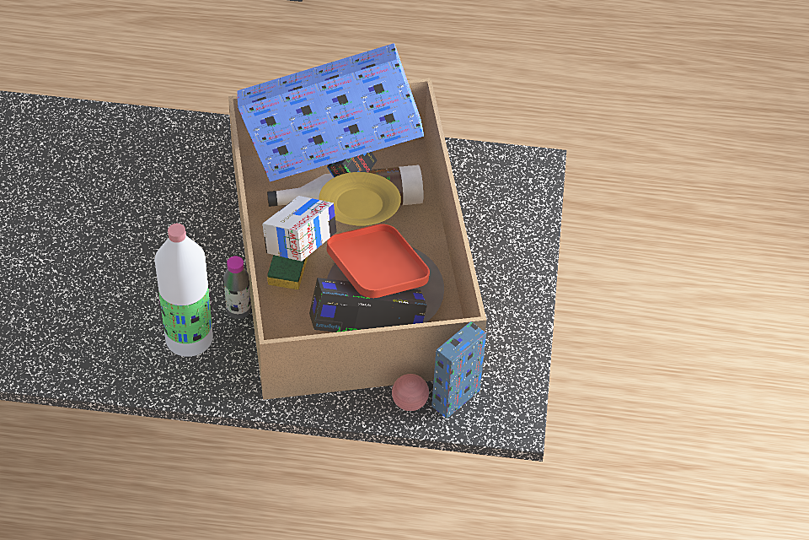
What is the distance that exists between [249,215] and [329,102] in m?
0.318

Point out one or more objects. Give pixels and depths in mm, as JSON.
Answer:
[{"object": "box", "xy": [458, 369], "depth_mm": 2983}]

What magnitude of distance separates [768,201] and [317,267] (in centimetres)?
152.0

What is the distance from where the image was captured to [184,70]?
455.1 cm

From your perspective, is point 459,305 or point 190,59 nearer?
point 459,305

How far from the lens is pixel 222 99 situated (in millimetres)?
4488

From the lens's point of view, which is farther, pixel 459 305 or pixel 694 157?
pixel 694 157

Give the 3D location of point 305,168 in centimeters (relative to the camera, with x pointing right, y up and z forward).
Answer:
(-18.9, 19.4, 326.8)

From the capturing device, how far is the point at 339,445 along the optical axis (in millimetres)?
3834

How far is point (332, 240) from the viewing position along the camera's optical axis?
3.181 m

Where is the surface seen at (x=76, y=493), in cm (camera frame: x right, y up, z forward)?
(-71.8, -48.8, 373.8)

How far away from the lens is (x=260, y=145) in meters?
3.224

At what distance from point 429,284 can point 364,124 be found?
0.327 meters

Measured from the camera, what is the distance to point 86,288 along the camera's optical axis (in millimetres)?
3235

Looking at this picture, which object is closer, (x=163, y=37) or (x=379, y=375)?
(x=379, y=375)

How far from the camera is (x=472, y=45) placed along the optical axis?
4643mm

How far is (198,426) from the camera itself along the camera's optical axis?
385.5 centimetres

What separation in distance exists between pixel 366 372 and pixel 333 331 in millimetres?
96
